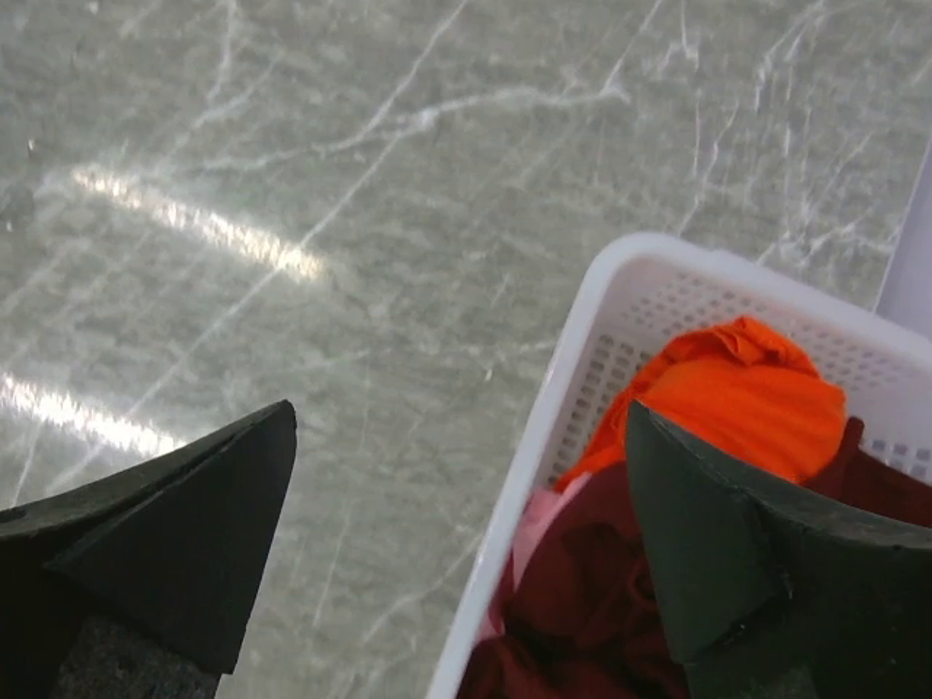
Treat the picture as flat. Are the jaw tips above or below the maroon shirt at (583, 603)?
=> Above.
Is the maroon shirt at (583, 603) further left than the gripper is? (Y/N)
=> N.
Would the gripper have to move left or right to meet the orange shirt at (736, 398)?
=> Right.
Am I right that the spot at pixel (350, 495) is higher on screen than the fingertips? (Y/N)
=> N.
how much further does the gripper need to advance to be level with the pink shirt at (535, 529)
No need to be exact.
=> 52 millimeters.
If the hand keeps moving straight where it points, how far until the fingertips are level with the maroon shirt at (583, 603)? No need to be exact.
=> 13 millimeters.
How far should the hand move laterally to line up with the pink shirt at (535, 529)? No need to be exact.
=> Right: 39 millimeters.
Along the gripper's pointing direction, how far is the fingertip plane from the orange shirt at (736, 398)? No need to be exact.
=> 111 millimeters.
